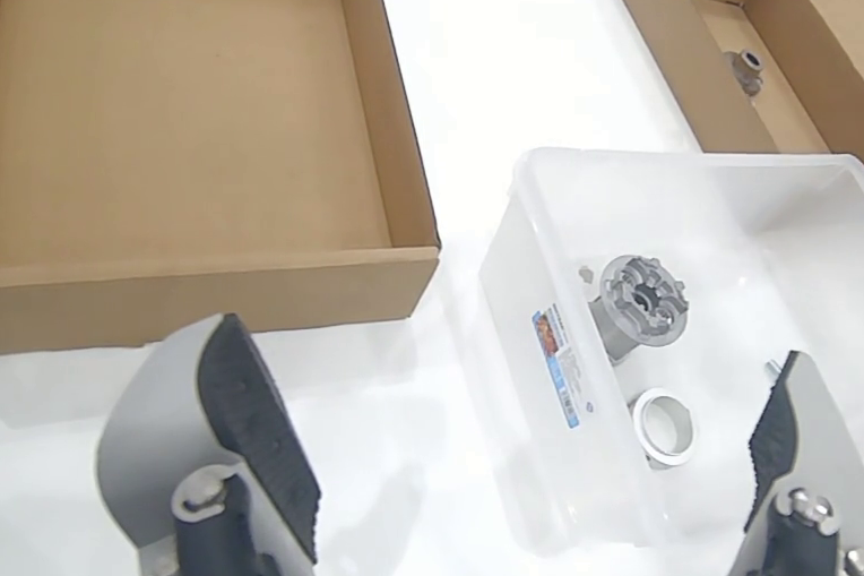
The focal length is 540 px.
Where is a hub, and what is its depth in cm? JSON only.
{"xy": [641, 302], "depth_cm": 30.8}
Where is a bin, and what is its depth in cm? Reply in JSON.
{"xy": [683, 165], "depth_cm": 31.5}
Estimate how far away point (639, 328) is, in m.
0.30
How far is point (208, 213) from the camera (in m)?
0.29
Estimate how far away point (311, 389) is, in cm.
27.9
